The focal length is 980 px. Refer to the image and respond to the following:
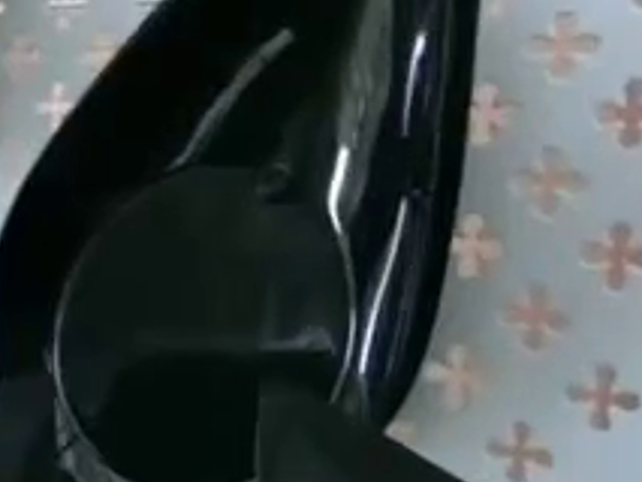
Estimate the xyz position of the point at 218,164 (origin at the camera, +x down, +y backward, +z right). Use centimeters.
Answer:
(-1.0, -12.2, -1.3)

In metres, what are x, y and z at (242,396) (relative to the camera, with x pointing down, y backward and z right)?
(0.019, -0.118, -0.010)

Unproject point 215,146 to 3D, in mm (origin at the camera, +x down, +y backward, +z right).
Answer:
(-12, -123, -13)

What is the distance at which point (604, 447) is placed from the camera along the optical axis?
0.119 metres

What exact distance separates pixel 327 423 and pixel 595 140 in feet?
0.162

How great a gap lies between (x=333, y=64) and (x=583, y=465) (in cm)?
5.4

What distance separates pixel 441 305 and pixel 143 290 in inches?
1.44

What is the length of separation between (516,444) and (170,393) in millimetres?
41

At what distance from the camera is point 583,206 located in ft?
0.401

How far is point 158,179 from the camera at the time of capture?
0.401ft

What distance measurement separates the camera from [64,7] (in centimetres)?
14.8

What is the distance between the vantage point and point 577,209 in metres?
0.122

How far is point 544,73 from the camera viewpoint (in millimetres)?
124

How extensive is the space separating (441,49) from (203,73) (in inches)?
1.09

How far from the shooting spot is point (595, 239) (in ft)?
0.398

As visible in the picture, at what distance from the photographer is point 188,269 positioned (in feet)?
0.395

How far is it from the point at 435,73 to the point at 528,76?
0.54 inches

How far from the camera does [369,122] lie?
11.9cm
